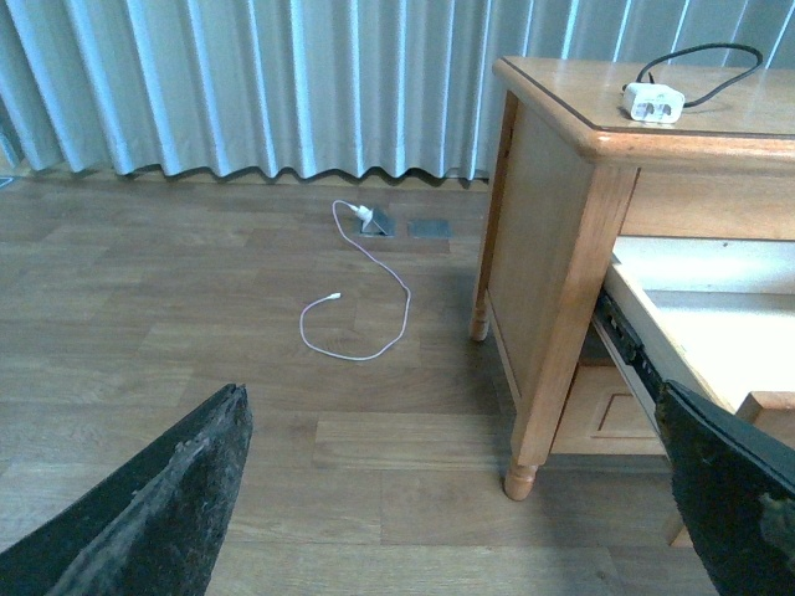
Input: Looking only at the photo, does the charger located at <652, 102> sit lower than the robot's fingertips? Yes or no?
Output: No.
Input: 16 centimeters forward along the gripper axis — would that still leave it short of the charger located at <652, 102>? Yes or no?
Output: yes
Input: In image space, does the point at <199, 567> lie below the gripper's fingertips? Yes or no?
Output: Yes.
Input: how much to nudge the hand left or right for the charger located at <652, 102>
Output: Roughly 19.7 centimeters to the right.
